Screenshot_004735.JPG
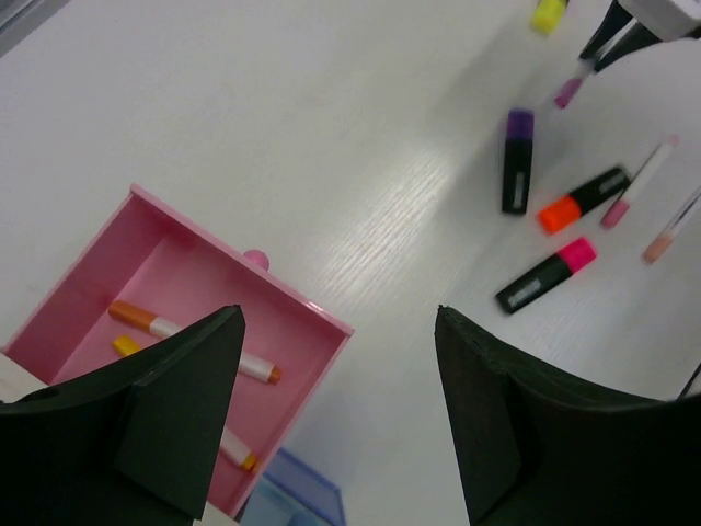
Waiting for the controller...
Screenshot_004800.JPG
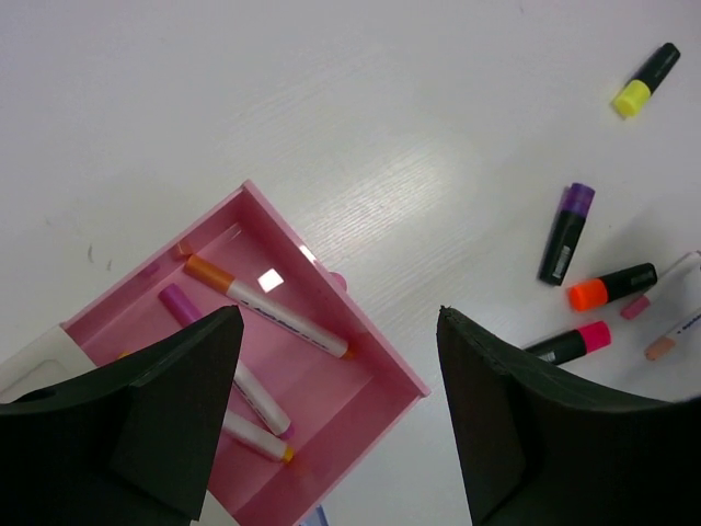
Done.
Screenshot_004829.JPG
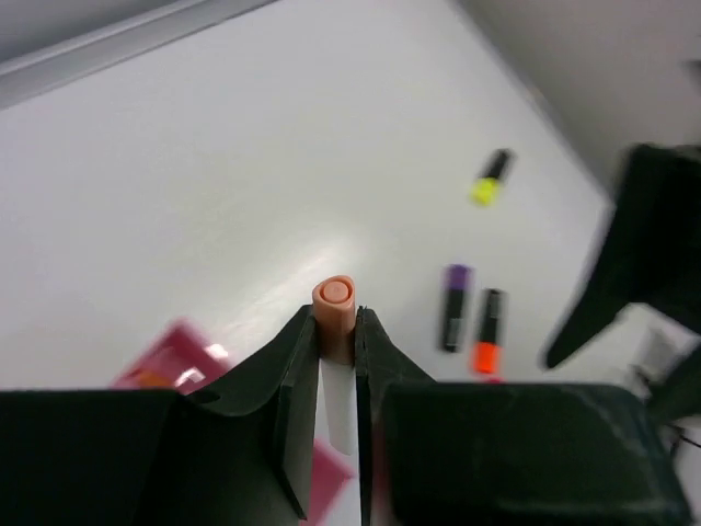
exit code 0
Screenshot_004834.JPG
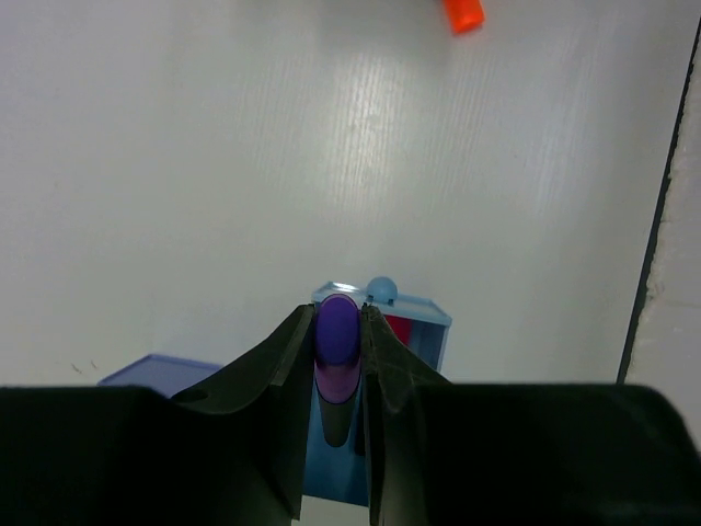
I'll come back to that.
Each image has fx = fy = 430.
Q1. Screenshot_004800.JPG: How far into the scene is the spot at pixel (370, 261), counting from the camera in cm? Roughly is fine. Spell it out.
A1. thirty-nine centimetres

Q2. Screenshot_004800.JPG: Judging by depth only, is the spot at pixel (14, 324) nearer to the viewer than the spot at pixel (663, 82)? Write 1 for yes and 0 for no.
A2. 1

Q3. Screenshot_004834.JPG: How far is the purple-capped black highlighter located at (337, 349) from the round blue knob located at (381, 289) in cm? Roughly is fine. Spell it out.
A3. fourteen centimetres

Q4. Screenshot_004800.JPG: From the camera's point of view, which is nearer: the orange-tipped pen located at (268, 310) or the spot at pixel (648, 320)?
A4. the orange-tipped pen located at (268, 310)

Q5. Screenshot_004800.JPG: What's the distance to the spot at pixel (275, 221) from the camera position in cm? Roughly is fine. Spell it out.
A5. twenty-two centimetres

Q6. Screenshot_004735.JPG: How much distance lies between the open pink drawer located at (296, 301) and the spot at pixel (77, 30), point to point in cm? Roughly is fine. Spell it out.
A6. thirty-eight centimetres

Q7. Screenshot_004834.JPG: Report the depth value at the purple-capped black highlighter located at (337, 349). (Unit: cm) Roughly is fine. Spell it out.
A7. twelve centimetres

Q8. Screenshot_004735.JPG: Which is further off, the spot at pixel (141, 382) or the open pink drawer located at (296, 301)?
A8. the open pink drawer located at (296, 301)

